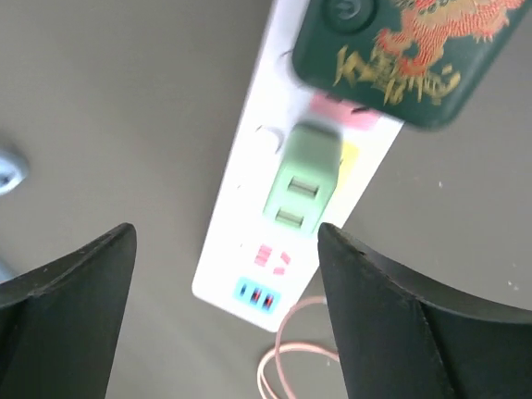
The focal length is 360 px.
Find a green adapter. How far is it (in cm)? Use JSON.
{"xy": [304, 183], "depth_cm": 15.6}
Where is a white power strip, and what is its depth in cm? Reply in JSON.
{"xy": [255, 260], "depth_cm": 25.4}
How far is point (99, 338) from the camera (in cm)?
10.6
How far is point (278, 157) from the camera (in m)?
0.206
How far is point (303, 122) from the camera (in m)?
0.191
